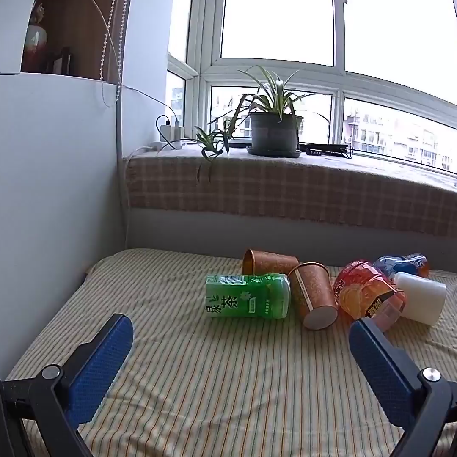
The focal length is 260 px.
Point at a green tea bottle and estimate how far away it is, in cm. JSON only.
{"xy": [262, 296], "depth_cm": 34.3}
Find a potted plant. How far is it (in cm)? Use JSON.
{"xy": [274, 126], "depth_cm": 61.1}
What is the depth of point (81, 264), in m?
0.497
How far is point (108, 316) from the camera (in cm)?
34.7
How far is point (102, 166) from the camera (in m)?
0.536
